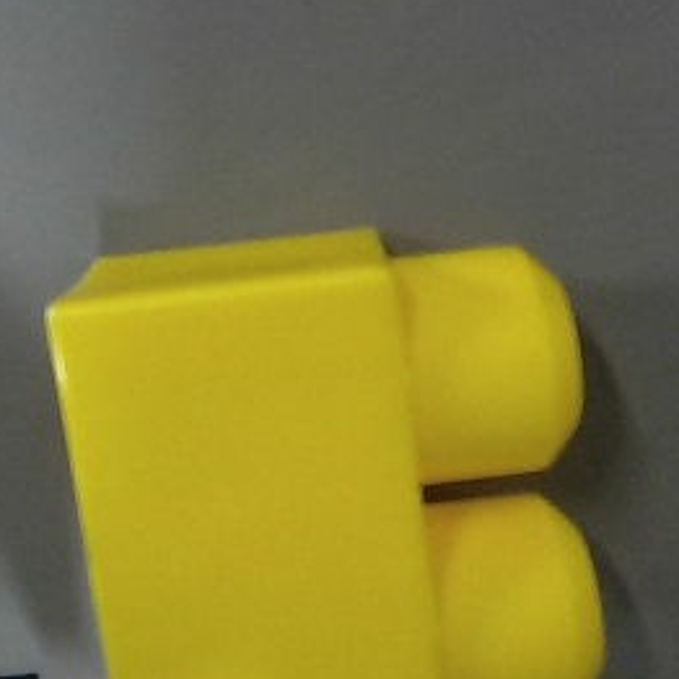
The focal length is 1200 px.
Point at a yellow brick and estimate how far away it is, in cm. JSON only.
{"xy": [291, 524], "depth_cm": 13.3}
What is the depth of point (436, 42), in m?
0.154
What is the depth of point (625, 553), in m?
0.166
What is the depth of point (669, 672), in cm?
16.9
